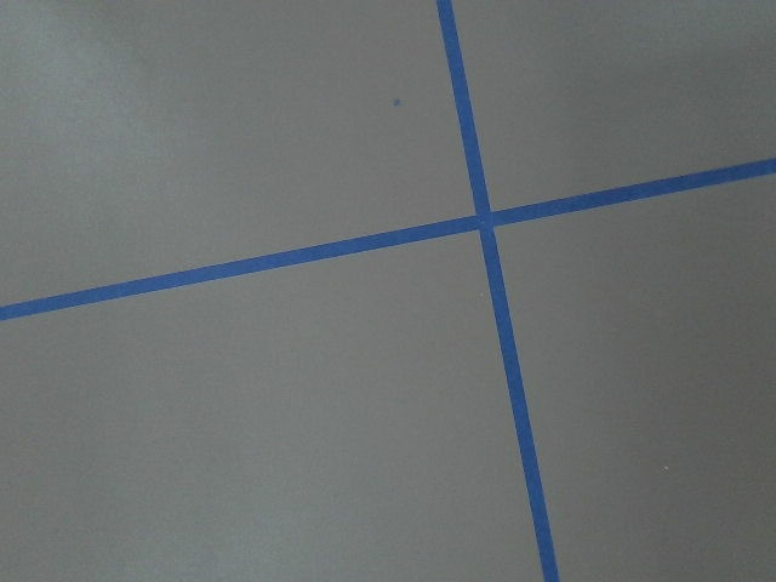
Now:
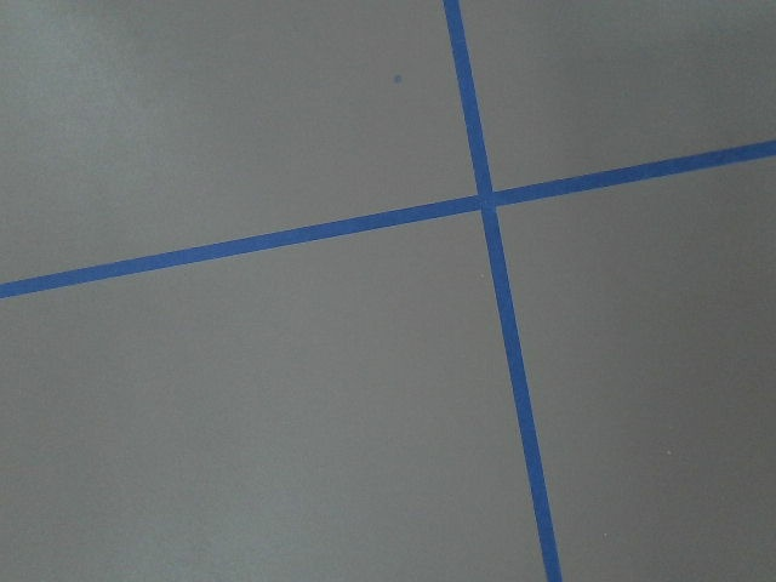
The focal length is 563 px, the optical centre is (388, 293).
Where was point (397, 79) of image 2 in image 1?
[396, 102]
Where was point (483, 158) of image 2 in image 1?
[481, 179]
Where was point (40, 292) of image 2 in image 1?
[50, 312]
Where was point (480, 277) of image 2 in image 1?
[479, 295]
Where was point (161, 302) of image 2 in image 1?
[168, 321]
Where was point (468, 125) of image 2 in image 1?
[467, 147]
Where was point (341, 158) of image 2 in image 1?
[342, 180]
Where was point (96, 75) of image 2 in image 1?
[103, 101]
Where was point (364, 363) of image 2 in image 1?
[366, 380]
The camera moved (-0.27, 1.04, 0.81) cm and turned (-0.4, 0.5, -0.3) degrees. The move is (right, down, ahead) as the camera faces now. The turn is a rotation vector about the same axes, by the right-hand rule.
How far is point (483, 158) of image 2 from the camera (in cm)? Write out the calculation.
Match in image 1: (481, 179)
Lens distortion: small
Corrected for the turn = (481, 179) rotated by (0.4, -0.5, 0.3) degrees = (477, 176)
Disparity in y = 176 - 158 = 18 px
Pixels from centre = 176 - 293 = -117 px
Depth = (focal length · move down - pixels from centre · move ahead) / disparity = (563 · 1.04 - (-117) · 0.81) / 18 = (585.52 - (-94.77)) / 18 = 680.29 / 18 = 37.8 cm
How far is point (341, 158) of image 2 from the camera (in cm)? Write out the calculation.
Match in image 1: (342, 180)
Lens distortion: small
Corrected for the turn = (342, 180) rotated by (0.4, -0.5, 0.3) degrees = (338, 176)
Disparity in y = 176 - 158 = 18 px
Pixels from centre = 176 - 293 = -117 px
Depth = (focal length · move down - pixels from centre · move ahead) / disparity = (563 · 1.04 - (-117) · 0.81) / 18 = (585.52 - (-94.77)) / 18 = 680.29 / 18 = 37.8 cm
